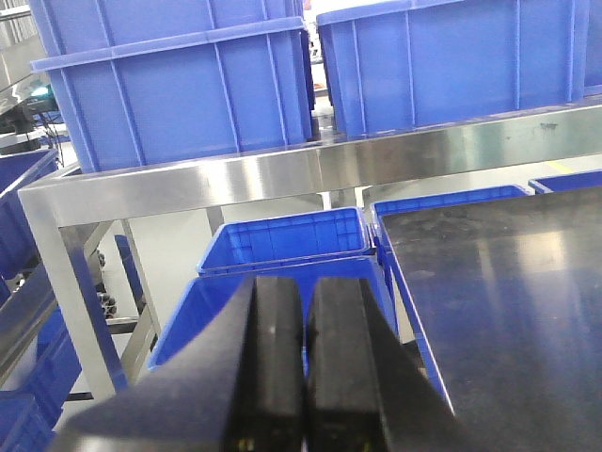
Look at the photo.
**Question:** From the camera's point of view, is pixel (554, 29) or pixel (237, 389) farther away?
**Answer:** Comparing pixel (237, 389) with pixel (554, 29), the object at greater depth is pixel (554, 29).

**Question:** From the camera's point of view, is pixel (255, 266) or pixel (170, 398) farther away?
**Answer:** Comparing pixel (170, 398) with pixel (255, 266), the object at greater depth is pixel (255, 266).

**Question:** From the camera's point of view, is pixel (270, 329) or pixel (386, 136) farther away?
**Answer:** Comparing pixel (386, 136) with pixel (270, 329), the object at greater depth is pixel (386, 136).

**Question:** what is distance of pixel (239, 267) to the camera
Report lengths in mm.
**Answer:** Looking through the camera, pixel (239, 267) is about 1106 millimetres away.

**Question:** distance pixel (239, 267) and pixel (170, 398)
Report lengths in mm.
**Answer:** Pixel (239, 267) and pixel (170, 398) are 1052 millimetres apart.

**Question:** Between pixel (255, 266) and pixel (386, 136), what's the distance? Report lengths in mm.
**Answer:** As the crow flies, pixel (255, 266) to pixel (386, 136) is 623 millimetres.

